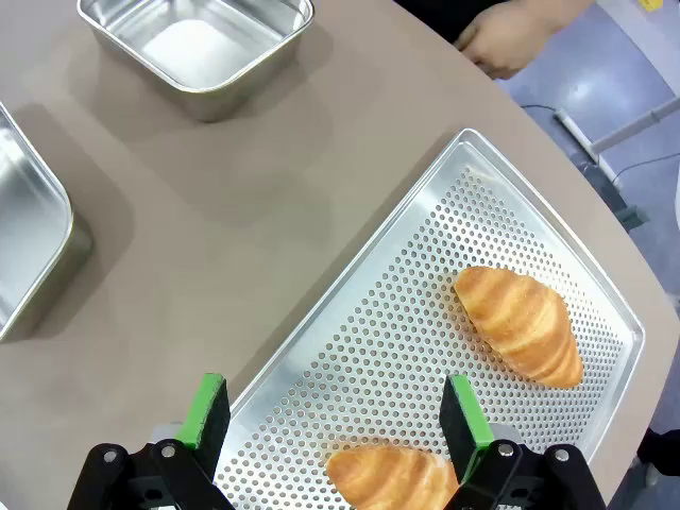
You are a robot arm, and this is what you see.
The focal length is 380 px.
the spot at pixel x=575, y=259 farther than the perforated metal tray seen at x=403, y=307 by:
0.042 metres
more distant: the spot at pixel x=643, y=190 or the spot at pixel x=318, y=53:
The spot at pixel x=643, y=190
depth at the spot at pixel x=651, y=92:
1.741 metres
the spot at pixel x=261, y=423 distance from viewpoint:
0.244 metres
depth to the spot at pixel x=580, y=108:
1.554 metres
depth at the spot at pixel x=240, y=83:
0.234 metres
